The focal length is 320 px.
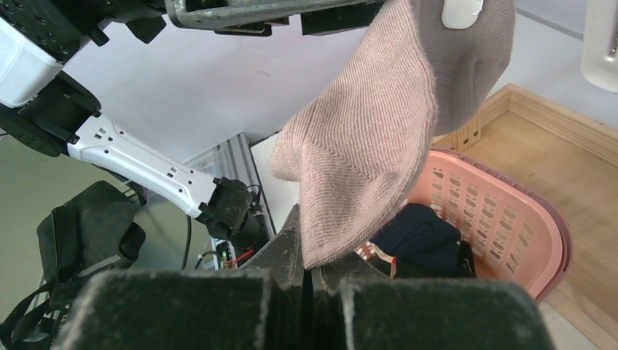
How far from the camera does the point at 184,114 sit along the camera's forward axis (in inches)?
28.98

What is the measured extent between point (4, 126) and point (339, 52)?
620 millimetres

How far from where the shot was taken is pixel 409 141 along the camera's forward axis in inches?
3.85

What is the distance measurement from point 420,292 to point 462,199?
389 millimetres

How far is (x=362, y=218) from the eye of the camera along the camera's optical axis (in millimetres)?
96

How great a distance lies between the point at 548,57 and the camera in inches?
24.09

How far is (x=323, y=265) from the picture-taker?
0.08 m

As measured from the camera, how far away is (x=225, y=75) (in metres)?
0.70

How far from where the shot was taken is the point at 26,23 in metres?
0.23

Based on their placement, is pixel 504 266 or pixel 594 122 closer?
pixel 504 266

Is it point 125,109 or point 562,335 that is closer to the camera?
point 562,335

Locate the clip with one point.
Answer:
(460, 14)

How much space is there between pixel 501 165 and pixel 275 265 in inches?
21.06

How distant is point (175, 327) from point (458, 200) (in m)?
0.41

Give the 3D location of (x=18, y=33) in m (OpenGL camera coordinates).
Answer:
(-0.232, 0.112, -0.247)

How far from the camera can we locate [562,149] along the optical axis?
0.49 m

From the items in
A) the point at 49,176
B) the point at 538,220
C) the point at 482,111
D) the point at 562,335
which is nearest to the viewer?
the point at 538,220

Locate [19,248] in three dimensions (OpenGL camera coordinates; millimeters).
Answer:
(-794, -198, -845)
